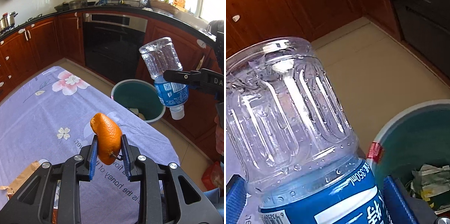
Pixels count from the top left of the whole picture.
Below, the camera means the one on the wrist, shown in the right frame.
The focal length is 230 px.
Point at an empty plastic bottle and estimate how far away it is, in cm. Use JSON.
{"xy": [303, 163], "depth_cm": 9.2}
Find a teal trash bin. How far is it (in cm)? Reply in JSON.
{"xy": [449, 117], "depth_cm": 35.2}
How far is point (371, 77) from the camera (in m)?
1.121
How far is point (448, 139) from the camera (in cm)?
39.1
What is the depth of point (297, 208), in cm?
8.6
